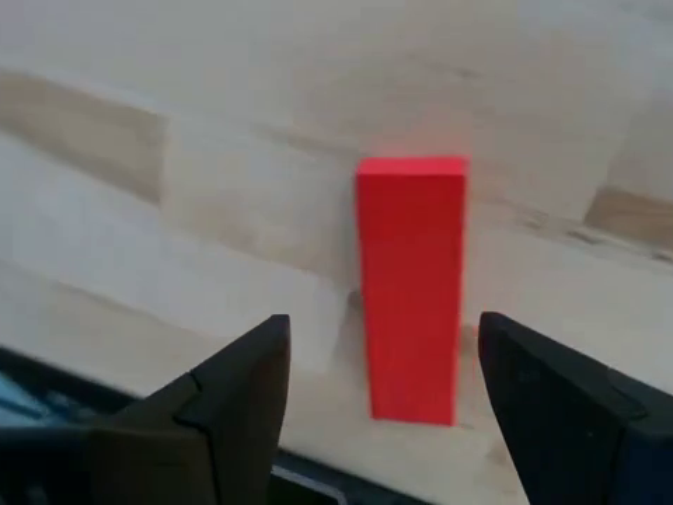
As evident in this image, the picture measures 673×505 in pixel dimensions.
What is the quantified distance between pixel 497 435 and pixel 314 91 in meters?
0.139

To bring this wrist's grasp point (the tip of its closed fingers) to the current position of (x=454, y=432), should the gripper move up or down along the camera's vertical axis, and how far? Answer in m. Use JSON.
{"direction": "down", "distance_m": 0.051}

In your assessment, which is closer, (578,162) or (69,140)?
(578,162)

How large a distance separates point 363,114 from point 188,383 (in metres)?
0.087

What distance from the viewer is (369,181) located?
120 millimetres

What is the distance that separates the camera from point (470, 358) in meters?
0.156

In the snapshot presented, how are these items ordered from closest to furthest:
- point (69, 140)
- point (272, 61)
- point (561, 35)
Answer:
1. point (561, 35)
2. point (272, 61)
3. point (69, 140)

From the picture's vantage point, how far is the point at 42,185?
16.8 cm

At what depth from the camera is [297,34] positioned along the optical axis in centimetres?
12.1

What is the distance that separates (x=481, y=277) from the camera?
14.1 centimetres

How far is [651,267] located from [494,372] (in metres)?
0.068

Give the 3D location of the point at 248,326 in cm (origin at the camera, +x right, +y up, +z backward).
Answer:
(-3.3, -2.8, -17.5)

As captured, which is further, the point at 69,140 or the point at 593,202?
the point at 69,140

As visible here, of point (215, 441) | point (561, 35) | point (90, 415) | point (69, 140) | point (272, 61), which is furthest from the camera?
point (90, 415)

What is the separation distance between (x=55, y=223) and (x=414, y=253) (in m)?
0.139

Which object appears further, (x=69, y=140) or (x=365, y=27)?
(x=69, y=140)

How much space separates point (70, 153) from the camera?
0.519 ft

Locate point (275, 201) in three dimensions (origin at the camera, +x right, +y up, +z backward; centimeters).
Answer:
(-1.9, 1.6, -14.7)

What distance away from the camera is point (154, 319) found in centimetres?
18.6

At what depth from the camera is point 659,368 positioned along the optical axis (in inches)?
5.51

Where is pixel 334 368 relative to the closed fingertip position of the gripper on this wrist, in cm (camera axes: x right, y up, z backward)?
(-1.4, -2.5, -6.5)

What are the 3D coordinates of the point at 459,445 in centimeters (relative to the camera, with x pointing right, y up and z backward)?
(4.8, -7.6, -17.7)

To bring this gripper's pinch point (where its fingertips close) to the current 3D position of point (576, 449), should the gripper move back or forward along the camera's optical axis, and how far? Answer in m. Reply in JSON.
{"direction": "back", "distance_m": 0.042}

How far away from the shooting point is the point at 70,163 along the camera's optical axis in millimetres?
160

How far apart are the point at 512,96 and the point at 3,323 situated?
23.5 centimetres

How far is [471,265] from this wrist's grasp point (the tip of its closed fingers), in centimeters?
4.5

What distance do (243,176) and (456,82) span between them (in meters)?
0.070
